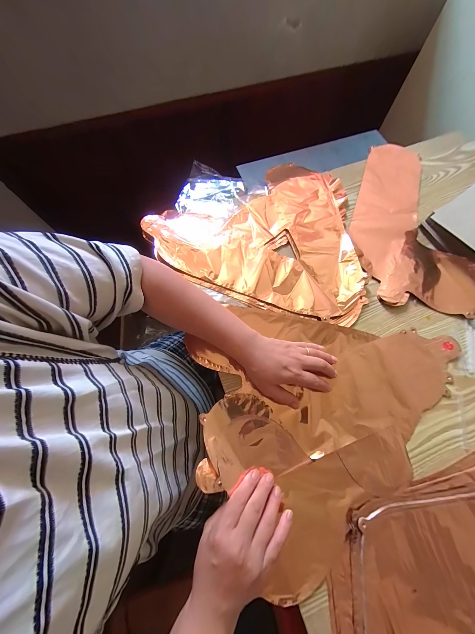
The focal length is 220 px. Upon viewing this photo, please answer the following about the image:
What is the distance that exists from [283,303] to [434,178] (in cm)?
50.4

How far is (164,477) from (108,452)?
0.387 feet

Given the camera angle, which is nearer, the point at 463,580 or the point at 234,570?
the point at 234,570

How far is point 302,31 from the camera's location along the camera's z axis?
2.342 feet

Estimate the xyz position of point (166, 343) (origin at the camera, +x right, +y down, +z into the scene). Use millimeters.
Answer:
(-183, 68, 576)

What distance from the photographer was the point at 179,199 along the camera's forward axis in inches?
19.47

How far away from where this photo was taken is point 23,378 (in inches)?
6.95

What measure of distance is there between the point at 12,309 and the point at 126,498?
0.198m

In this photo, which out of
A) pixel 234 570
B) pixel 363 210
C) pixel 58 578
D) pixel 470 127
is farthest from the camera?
pixel 470 127

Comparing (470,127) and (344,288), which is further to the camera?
(470,127)

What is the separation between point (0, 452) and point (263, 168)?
0.651m

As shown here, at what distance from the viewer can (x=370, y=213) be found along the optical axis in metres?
0.492

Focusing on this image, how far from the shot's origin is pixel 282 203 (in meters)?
0.482

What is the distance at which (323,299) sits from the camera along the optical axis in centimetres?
41.1

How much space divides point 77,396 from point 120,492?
0.330 ft

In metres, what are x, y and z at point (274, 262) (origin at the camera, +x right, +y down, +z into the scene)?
(0.072, -0.105, 0.435)

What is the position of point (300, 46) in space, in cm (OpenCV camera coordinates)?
(21.7, -93.0, 77.4)

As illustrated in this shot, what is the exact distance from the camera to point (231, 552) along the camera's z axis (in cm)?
24.3

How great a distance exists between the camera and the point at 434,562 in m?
0.285

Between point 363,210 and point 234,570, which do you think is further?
point 363,210

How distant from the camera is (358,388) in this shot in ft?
1.190

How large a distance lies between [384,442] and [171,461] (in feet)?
1.039

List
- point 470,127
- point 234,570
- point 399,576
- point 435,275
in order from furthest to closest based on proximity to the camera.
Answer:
1. point 470,127
2. point 435,275
3. point 399,576
4. point 234,570
